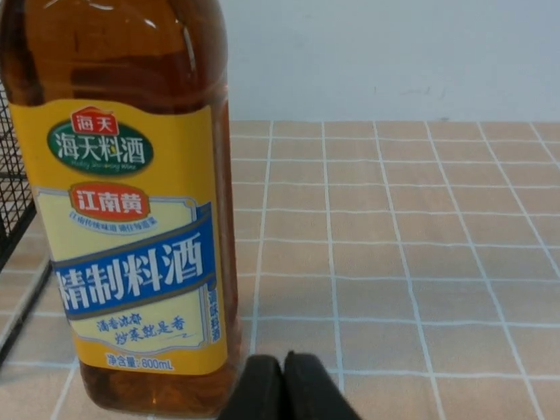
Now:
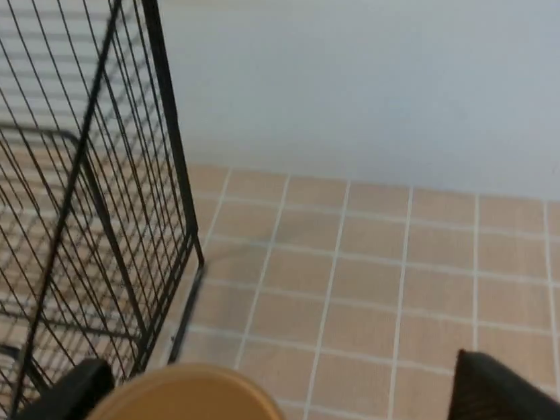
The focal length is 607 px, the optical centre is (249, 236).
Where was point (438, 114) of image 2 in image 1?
[280, 46]
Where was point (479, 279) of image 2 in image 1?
[327, 163]
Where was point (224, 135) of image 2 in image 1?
hidden
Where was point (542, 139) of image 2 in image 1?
[359, 61]
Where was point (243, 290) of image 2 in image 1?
hidden
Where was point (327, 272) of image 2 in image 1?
hidden
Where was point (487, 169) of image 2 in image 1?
[326, 96]
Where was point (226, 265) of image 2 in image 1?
hidden
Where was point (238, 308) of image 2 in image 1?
hidden
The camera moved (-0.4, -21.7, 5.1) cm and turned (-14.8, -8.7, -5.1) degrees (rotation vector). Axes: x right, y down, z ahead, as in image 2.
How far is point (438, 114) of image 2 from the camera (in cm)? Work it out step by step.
Match in image 1: (280, 46)
Lens distortion: small
Without the rotation = (280, 46) rotated by (14.8, 8.7, 5.1) degrees = (412, -145)
Parallax in y = -145 - 114 = -259 px
Pixels from centre = -145 - 236 = -381 px
Depth = (focal length * move down - pixels from centre * move ahead) / parallax = (607 * (-21.7) - (-381) * 5.1) / (-259) = (-13171.9 - (-1943.1)) / (-259) = -11228.8 / (-259) = 43.4 cm
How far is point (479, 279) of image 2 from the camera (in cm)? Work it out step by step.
Match in image 1: (327, 163)
Lens distortion: small
Without the rotation = (327, 163) rotated by (14.8, 8.7, 5.1) degrees = (447, 2)
Parallax in y = 2 - 279 = -277 px
Pixels from centre = 2 - 236 = -234 px
Depth = (focal length * move down - pixels from centre * move ahead) / parallax = (607 * (-21.7) - (-234) * 5.1) / (-277) = (-13171.9 - (-1193.4)) / (-277) = -11978.5 / (-277) = 43.2 cm
